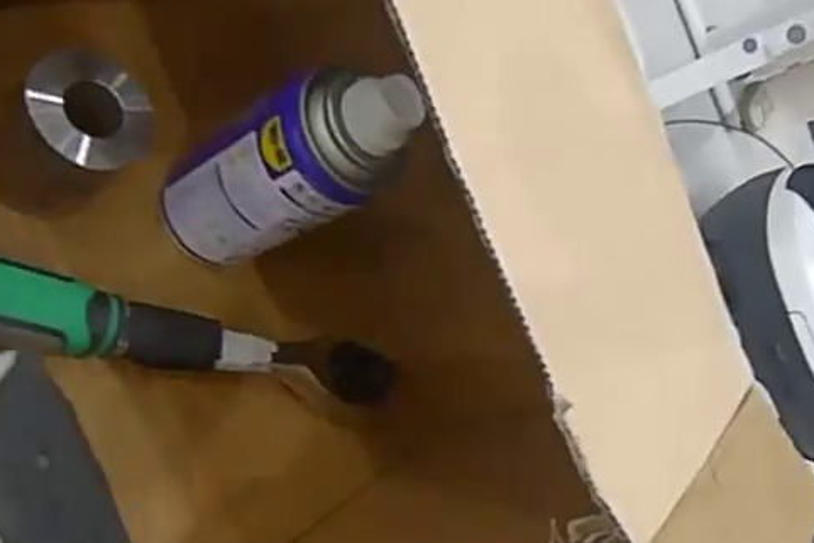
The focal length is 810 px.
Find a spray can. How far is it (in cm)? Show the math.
Location: (285, 158)
Edge pixels: (264, 99), (325, 222)
Apparent span = √((325 − 264)² + (222 − 99)²) = 137 px
Actual span ≈ 4.2 cm
Distance from the camera = focal length × actual span ÷ apparent span = 810 × 4.2 ÷ 137 = 24.8 cm
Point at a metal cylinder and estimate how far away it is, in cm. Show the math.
Location: (88, 104)
Edge pixels: (25, 78), (99, 181)
Apparent span = √((99 − 25)² + (181 − 78)²) = 127 px
Actual span ≈ 3.5 cm
Distance from the camera = focal length × actual span ÷ apparent span = 810 × 3.5 ÷ 127 = 22.3 cm
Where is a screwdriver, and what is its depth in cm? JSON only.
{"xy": [16, 310], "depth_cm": 24.1}
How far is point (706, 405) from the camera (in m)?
0.26
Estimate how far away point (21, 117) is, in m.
0.23
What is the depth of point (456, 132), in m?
0.19
